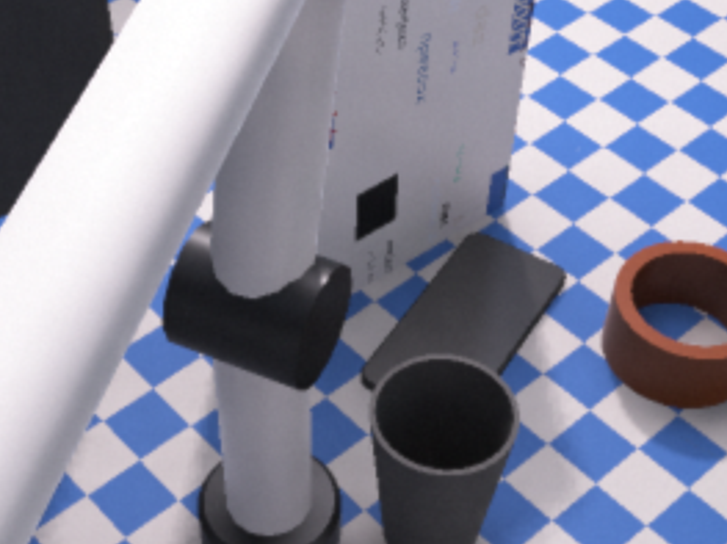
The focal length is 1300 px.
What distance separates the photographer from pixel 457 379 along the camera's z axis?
680mm

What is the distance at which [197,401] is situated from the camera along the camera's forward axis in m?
0.787

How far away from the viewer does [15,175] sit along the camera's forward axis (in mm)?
770

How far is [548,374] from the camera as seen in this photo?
809 mm

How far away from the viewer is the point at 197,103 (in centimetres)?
38.2

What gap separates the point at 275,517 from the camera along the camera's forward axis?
0.673 m

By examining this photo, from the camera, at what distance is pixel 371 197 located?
0.797 m
